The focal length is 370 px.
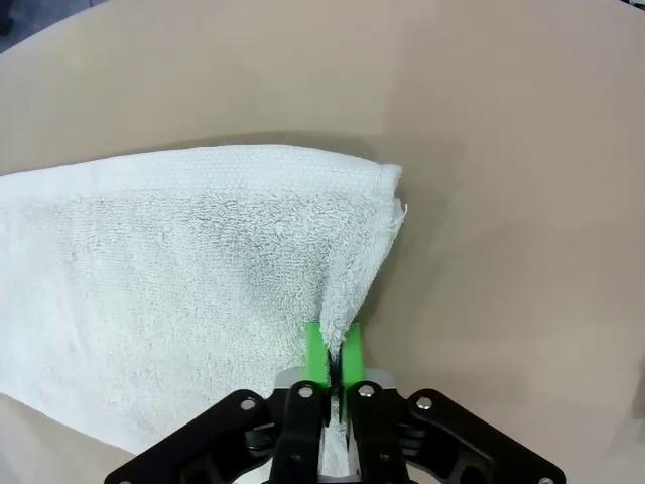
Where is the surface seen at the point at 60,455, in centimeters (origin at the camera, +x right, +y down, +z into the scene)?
(-24.7, 19.2, 23.7)

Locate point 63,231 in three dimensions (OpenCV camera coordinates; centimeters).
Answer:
(-14.4, -1.0, 16.7)

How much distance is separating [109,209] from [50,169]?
0.197 feet

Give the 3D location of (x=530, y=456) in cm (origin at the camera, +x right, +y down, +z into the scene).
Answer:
(5.2, 5.2, 7.1)

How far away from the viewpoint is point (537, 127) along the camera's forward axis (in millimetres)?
124

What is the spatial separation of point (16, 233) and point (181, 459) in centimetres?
20.1

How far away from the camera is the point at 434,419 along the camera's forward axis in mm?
90

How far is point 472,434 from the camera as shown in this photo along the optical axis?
0.272 ft

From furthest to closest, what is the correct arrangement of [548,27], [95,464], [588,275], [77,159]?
[95,464], [77,159], [588,275], [548,27]

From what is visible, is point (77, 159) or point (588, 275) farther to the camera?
point (77, 159)

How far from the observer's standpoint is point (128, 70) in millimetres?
142

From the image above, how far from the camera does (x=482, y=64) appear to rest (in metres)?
0.122

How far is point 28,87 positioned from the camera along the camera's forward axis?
152mm

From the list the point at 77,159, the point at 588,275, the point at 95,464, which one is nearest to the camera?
the point at 588,275

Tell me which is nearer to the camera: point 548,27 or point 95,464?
point 548,27

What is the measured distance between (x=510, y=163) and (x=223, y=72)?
12.4 centimetres

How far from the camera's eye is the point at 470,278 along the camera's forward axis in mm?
143

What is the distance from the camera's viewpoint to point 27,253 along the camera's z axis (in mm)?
177

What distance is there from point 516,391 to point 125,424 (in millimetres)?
220

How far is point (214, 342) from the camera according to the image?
0.154 metres

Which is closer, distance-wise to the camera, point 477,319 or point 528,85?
point 528,85

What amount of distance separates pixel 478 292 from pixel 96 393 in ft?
0.720

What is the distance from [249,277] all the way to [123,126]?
97mm
